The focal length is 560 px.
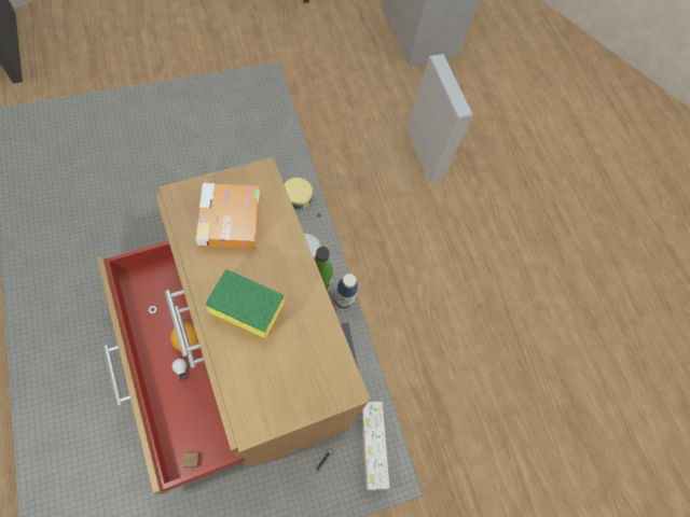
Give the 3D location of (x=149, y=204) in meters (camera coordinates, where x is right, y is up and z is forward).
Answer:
(-0.515, 0.143, 1.465)

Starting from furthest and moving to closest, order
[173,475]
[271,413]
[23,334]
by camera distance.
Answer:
[23,334] > [173,475] > [271,413]

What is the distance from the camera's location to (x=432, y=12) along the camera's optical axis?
267.4 centimetres

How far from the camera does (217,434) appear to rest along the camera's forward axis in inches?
45.38

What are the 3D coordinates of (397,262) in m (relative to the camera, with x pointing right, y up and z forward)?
(0.234, -0.017, 2.487)

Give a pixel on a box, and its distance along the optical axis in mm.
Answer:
[228, 215], 1030 mm

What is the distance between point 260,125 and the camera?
1.603 meters

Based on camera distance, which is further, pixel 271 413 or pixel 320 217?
pixel 320 217

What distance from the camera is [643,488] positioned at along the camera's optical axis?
85.95 inches

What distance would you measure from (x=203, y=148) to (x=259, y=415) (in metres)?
0.887

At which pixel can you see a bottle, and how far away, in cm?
[346, 291], 130.4 cm

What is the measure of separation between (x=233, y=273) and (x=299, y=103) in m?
1.992

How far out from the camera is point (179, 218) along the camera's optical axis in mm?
1055

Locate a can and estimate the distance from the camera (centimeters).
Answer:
[299,192], 148.3 centimeters

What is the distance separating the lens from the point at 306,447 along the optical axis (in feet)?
4.108

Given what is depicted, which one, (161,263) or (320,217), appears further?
(320,217)

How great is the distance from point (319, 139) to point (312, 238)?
1.476 metres

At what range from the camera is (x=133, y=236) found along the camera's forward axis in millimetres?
1423

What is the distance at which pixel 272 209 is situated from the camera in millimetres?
1082

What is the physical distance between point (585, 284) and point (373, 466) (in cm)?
170.6
